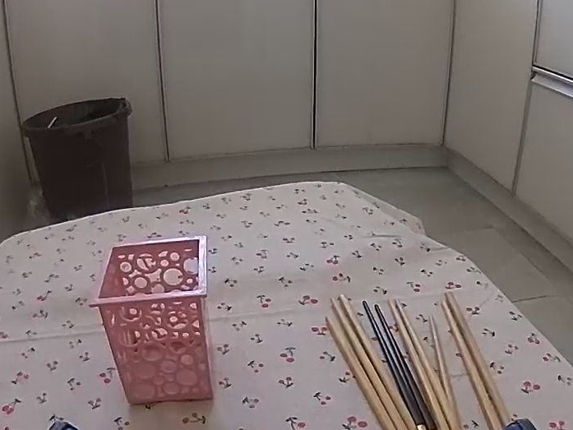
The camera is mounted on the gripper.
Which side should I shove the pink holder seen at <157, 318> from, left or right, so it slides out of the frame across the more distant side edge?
Left.
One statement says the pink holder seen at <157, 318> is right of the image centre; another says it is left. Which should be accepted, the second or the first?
The second.
